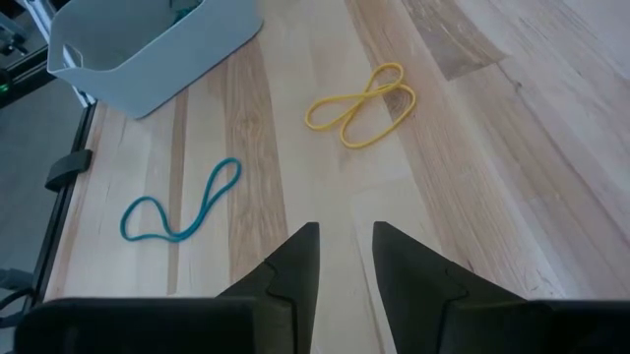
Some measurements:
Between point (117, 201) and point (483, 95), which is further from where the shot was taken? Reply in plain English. It's point (117, 201).
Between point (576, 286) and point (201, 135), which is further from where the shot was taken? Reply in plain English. It's point (201, 135).
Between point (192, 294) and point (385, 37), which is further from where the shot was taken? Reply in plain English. It's point (385, 37).
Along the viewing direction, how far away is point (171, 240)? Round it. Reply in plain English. Depth: 24 cm.
